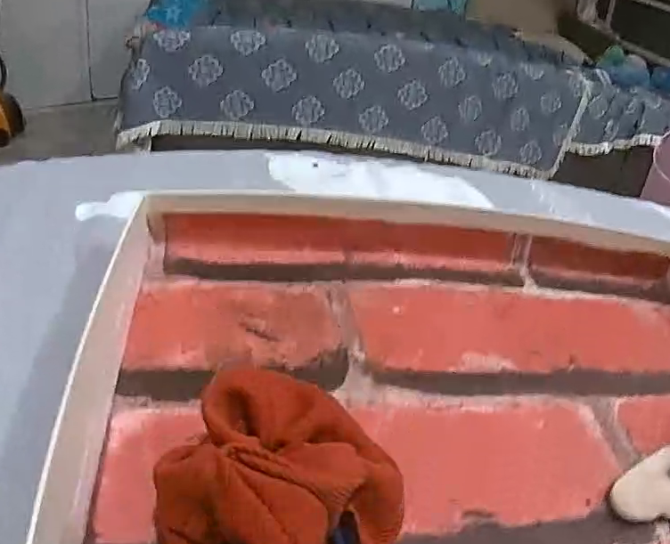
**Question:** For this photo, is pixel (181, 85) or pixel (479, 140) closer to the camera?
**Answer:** pixel (181, 85)

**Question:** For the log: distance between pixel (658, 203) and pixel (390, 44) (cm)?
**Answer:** 107 centimeters

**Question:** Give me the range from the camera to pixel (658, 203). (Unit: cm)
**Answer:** 167 centimeters

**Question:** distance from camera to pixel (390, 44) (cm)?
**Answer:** 134 centimeters

